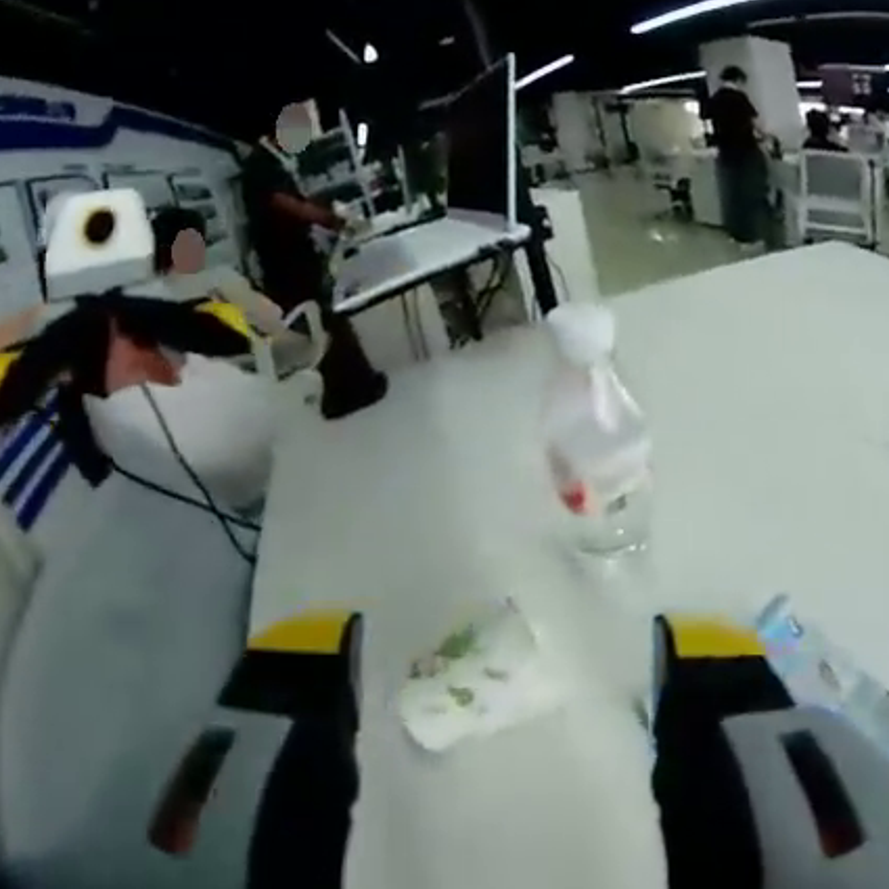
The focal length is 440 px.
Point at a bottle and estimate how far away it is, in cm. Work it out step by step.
Pixel: (595, 429)
Endpoints: (547, 441), (643, 417)
Size in the image = sqrt((643 - 547)**2 + (441 - 417)**2) = 99 px
Physical size ~ 5.1 cm
Depth = focal length * physical size / size in the image = 440 * 5.1 / 99 = 22.7 cm
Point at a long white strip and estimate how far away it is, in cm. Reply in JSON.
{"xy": [567, 59], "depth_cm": 398.3}
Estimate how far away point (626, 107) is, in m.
4.206
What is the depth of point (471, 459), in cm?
41.8
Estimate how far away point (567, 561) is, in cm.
29.7
